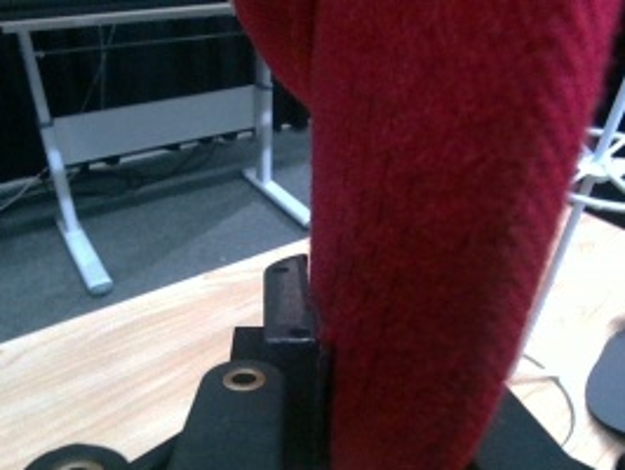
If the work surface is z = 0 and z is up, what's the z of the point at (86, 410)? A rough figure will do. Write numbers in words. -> Zero centimetres
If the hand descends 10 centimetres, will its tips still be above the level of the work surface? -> Yes
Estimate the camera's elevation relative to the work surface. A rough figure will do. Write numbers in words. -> Thirty-one centimetres
